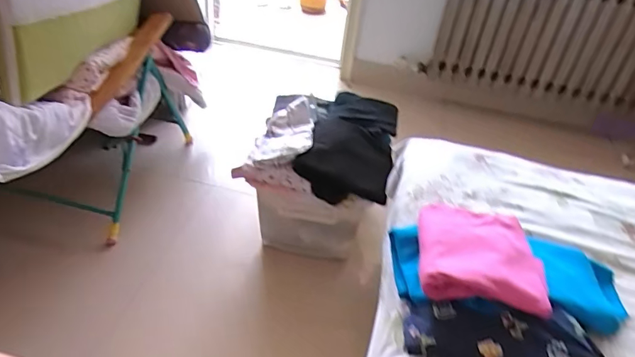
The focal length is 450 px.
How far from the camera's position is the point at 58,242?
1.323 m

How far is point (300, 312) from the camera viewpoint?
1477 mm

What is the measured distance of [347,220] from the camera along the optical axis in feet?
3.826

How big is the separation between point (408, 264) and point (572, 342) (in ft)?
0.774

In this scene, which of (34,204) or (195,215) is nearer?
(34,204)

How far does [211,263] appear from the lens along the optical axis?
5.520 feet

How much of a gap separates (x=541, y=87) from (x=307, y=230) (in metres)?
1.402

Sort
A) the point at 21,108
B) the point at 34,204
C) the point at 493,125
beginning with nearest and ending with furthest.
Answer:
the point at 21,108
the point at 34,204
the point at 493,125

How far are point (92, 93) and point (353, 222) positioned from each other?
2.405 ft

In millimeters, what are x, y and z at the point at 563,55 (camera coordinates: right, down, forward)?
(1062, -531, 1923)

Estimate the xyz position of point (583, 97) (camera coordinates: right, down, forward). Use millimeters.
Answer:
(1175, -360, 1971)

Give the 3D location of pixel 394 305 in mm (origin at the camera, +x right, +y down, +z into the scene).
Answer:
(120, 197, 693)

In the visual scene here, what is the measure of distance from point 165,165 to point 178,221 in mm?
217

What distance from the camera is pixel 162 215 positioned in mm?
1668

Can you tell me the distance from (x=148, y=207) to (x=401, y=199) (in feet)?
3.607

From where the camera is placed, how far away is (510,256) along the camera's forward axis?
25.74 inches

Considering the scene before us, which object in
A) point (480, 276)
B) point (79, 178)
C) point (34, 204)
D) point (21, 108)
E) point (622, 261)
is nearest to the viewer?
point (480, 276)

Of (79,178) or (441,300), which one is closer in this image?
(441,300)

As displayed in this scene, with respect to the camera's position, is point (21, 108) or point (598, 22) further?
point (598, 22)

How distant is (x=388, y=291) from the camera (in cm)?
76.7

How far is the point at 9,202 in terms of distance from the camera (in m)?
1.338

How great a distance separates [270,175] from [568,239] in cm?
67.1

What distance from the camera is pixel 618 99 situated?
6.255 feet
